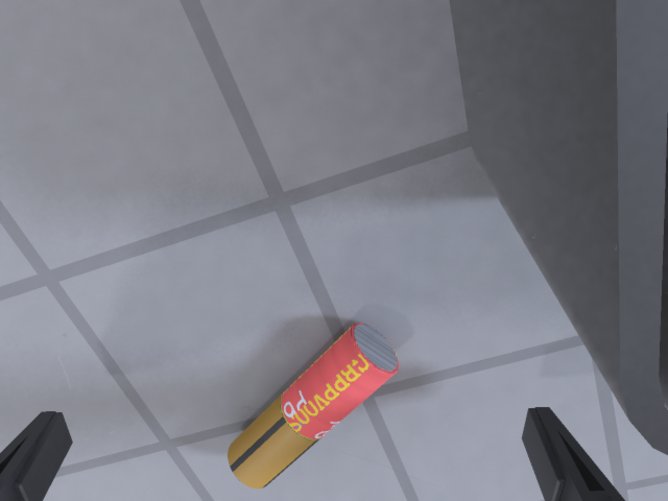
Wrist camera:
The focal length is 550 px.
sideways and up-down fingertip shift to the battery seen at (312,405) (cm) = right: 0.4, up: 0.3
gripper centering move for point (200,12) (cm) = left: 1.5, up: 8.3
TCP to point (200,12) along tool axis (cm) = 1.8
